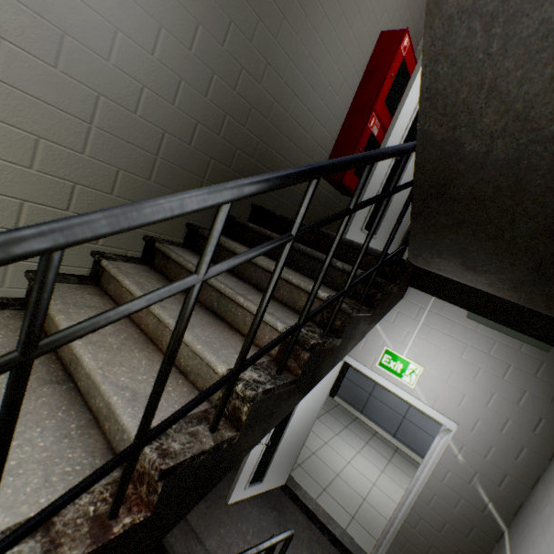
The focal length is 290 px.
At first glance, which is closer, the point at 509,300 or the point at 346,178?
the point at 509,300

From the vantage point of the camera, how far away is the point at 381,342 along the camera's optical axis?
371cm

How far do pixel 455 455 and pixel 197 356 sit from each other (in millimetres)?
3361

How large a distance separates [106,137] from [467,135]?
1808mm

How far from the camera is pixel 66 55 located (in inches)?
56.8

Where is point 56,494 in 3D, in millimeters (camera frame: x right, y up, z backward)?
(-624, -617, -819)

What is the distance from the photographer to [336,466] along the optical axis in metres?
5.03

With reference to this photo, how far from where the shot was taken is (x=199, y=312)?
5.16 feet

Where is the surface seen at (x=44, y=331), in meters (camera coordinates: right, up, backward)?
(-1.18, -0.28, -1.49)

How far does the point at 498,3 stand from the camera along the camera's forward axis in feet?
2.54

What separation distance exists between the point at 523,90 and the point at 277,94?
6.59 feet

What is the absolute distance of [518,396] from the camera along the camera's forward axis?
114 inches

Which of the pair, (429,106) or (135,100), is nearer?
(429,106)

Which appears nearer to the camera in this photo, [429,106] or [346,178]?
[429,106]

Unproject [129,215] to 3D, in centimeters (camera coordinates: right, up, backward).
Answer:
(-26, 11, -51)

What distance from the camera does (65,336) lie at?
1.72 ft

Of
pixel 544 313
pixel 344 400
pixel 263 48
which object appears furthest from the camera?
pixel 344 400

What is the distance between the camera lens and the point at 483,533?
2.95 metres

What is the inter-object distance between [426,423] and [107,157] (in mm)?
7147

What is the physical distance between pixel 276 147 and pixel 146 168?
4.05 ft

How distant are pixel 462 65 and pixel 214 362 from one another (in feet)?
4.31

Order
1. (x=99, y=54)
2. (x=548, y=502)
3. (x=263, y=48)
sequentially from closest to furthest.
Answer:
1. (x=99, y=54)
2. (x=263, y=48)
3. (x=548, y=502)

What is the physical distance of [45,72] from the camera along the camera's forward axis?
141 cm
